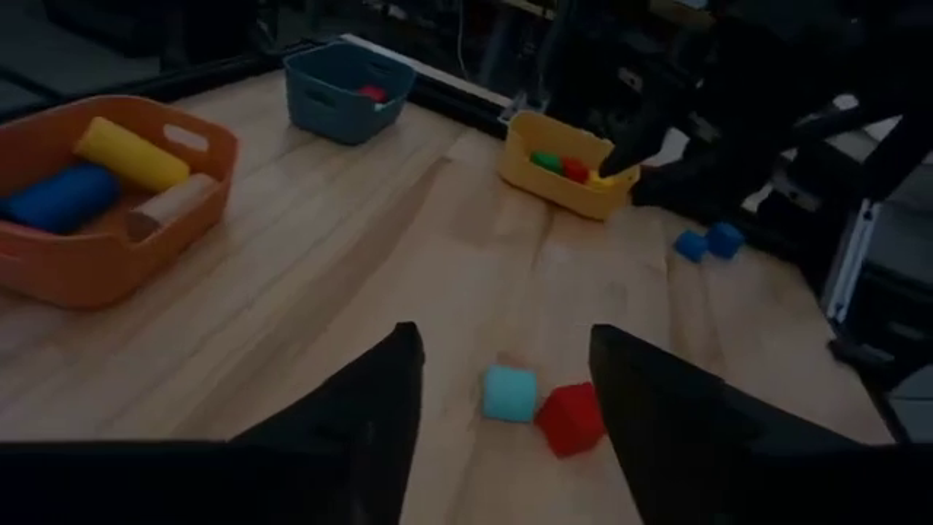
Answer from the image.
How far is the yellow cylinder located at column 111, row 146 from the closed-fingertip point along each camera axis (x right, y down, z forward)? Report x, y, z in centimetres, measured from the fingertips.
[-24.5, -9.8, 19.6]
